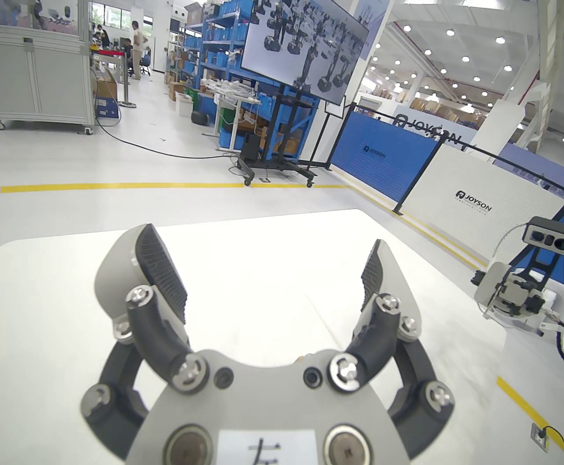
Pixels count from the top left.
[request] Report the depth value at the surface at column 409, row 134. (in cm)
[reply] 303.0 centimetres
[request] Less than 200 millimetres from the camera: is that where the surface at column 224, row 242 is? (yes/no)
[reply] No
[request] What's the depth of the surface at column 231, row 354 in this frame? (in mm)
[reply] 292 millimetres
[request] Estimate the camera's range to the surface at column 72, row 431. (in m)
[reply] 0.179 metres
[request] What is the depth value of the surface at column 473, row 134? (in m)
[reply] 4.185 metres
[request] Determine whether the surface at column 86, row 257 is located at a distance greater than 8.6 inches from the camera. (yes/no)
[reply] Yes
